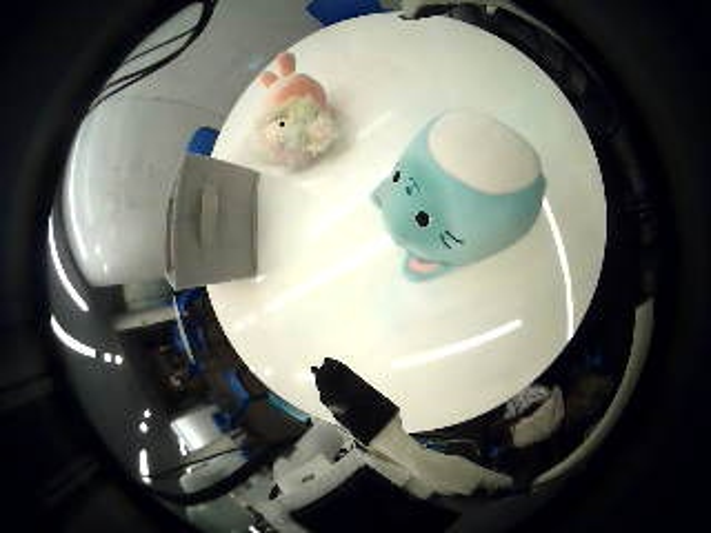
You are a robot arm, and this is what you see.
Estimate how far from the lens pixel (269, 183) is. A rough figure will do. Roughly 28 cm.
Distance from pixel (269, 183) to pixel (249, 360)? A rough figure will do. Roughly 46 cm.
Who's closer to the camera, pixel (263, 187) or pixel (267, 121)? Pixel (267, 121).
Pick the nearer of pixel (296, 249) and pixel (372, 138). Pixel (372, 138).
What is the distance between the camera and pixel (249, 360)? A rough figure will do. Roughly 38 cm.
